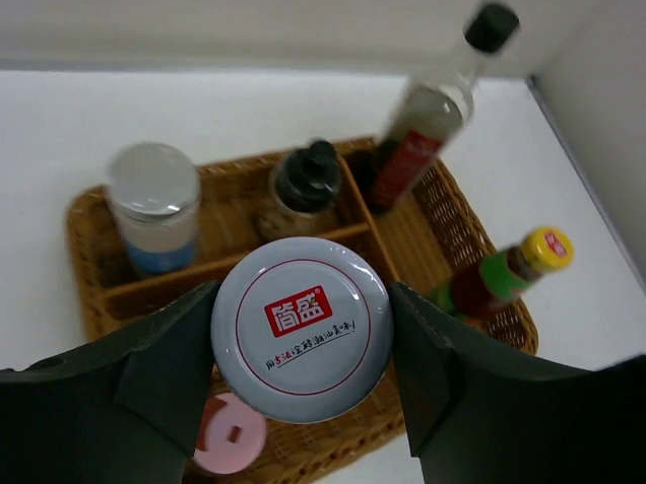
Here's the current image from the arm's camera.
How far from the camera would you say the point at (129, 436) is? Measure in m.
From where the picture was taken, the point at (129, 436) is about 0.078 meters away.
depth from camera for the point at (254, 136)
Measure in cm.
From the viewpoint of this photo, the point at (254, 136) is 49.3 centimeters away.
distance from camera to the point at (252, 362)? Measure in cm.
Measured from the camera, the point at (252, 362) is 12.4 centimeters away.
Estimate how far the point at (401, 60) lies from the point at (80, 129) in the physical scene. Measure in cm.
Going straight from the point at (80, 129) to the point at (401, 60) covers 47.1 centimeters.
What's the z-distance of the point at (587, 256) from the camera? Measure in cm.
The range from the camera to the point at (587, 256) is 56.2 centimeters.
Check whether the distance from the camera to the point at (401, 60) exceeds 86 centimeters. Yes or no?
No.
